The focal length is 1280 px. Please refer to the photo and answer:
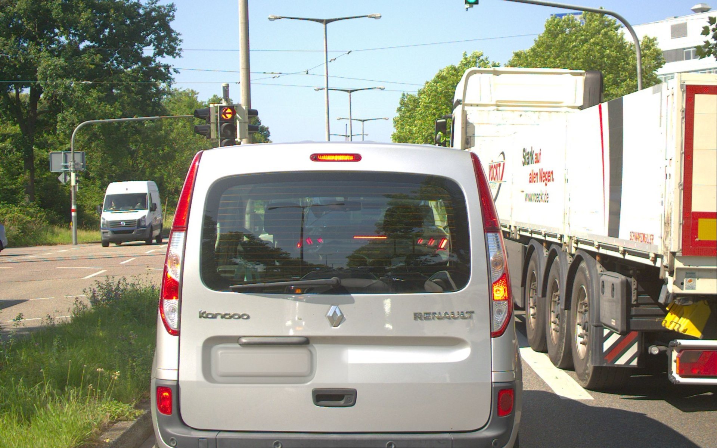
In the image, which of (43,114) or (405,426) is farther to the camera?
(43,114)

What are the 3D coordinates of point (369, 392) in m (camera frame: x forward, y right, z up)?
(5.68, 0.06, -0.76)

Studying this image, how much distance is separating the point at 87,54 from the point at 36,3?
502cm

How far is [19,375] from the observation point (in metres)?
9.12

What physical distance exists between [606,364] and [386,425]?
4.08 meters

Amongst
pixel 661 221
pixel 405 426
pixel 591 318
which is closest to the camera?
pixel 405 426

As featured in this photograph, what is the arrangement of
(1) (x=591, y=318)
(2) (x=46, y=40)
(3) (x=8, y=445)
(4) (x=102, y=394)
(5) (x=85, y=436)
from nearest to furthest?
(3) (x=8, y=445) < (5) (x=85, y=436) < (4) (x=102, y=394) < (1) (x=591, y=318) < (2) (x=46, y=40)

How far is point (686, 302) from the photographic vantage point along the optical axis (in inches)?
284

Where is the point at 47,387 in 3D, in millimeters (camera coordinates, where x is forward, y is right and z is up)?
(8738, -2109, -1140)

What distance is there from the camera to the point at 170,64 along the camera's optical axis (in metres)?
75.5

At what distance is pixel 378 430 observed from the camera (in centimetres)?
569

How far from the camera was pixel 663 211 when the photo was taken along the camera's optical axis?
7669mm

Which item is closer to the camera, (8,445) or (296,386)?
(296,386)

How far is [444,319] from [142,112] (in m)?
66.4

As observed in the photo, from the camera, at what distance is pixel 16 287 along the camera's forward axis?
25.8 m

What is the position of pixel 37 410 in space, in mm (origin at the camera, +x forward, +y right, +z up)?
(7481, -1862, -1110)

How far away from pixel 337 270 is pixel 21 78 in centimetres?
6728

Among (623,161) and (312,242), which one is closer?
(312,242)

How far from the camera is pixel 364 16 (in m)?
60.3

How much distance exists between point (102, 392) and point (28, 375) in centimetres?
92

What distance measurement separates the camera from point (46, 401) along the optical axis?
7.83 metres

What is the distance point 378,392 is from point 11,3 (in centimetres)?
7333

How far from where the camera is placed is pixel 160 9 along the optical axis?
245 feet
